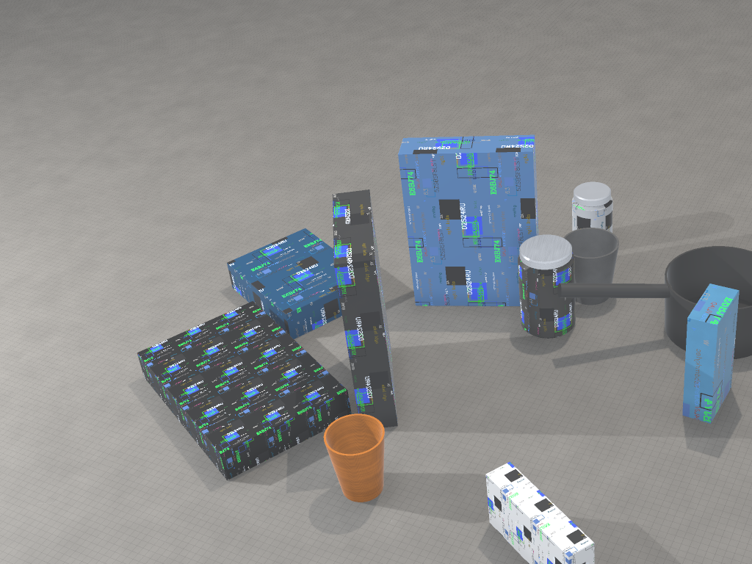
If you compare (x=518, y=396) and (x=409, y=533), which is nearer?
(x=409, y=533)

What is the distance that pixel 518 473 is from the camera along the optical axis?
55.68 inches

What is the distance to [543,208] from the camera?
6.893 feet

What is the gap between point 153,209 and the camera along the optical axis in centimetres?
226.7

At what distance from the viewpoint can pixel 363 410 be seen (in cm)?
162.6

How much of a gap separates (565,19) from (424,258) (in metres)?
1.249

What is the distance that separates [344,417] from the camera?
5.008ft

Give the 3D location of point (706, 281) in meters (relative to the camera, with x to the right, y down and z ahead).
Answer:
(0.531, -0.001, 1.801)

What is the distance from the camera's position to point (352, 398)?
1.710m

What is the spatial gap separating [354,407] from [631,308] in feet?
1.596

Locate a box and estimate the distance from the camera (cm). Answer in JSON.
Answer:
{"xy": [243, 388], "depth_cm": 167.7}

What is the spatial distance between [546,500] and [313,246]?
76.1 centimetres

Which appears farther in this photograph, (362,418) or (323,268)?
(323,268)

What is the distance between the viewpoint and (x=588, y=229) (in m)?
1.841

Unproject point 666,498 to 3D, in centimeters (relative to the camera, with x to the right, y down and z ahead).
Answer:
(38.1, 28.3, 147.1)

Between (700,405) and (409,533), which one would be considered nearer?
(409,533)

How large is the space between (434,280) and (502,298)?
0.116 metres

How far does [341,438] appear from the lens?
153.6 cm
